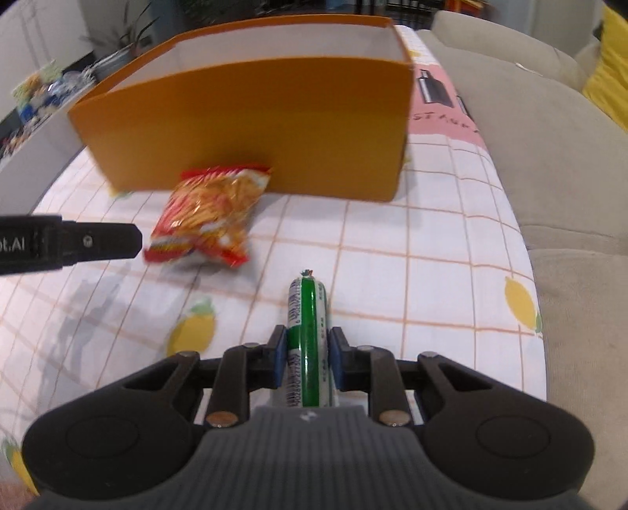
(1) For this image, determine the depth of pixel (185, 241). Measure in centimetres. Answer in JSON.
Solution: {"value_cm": 17.3}
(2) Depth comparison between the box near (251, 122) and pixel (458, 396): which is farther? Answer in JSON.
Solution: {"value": "box near (251, 122)"}
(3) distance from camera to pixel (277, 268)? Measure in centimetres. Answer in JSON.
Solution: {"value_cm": 19.8}
